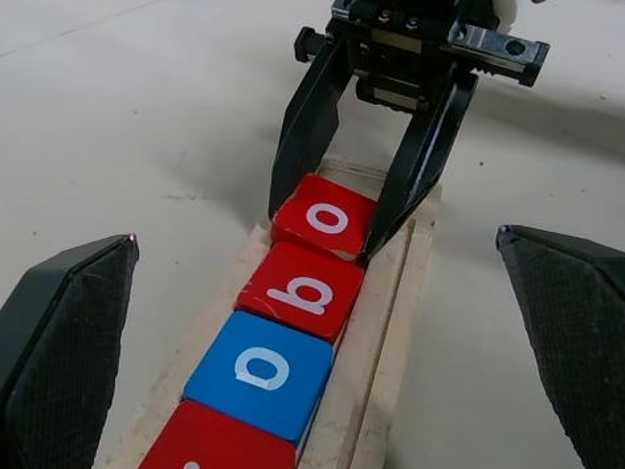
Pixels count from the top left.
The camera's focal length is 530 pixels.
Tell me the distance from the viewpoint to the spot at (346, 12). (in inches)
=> 7.1 in
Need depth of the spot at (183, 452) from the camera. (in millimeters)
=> 116 mm
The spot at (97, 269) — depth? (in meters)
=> 0.081 m
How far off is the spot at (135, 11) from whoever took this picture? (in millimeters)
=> 381 mm
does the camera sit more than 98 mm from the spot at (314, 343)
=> Yep
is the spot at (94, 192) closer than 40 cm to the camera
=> Yep
